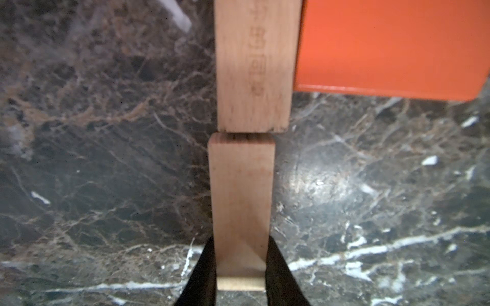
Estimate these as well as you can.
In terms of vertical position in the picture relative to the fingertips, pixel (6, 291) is further down.
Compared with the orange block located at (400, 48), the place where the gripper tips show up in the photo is lower.
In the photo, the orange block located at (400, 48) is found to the right of the gripper.
